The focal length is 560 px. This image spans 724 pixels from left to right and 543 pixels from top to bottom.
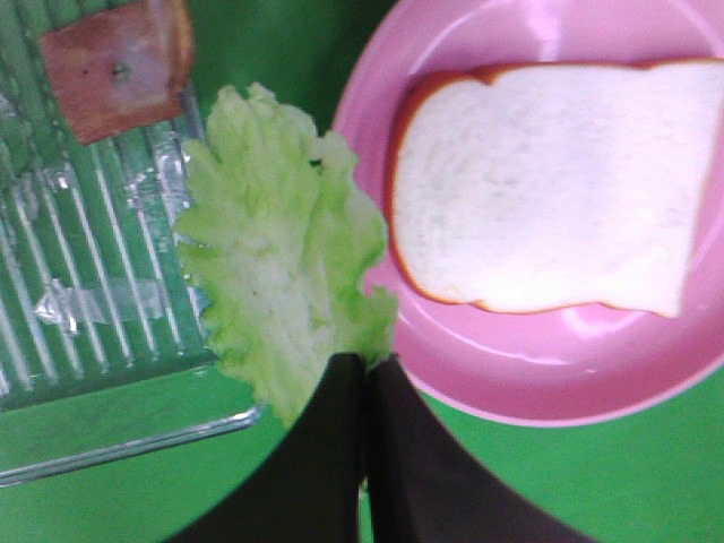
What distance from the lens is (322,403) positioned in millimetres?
94

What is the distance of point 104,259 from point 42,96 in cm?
6.7

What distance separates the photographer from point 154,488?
0.27m

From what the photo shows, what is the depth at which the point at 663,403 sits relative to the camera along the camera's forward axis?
287 millimetres

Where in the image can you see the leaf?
[284, 260]

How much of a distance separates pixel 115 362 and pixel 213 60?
0.447 ft

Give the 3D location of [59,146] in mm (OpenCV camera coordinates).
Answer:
(-117, -39, 220)

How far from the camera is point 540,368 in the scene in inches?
10.13

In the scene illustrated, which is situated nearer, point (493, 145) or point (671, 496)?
point (493, 145)

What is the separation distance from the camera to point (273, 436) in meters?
0.27

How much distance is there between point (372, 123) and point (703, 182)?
0.13 metres

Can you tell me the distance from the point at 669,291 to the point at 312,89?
0.17 meters

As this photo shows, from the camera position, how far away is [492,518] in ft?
0.21

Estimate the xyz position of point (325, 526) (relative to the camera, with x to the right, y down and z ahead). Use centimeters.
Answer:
(-0.4, 3.0, 6.1)

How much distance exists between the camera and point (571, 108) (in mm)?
208

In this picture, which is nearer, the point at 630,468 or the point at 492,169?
the point at 492,169

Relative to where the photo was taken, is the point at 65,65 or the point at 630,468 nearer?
the point at 65,65

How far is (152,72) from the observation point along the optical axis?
213 millimetres
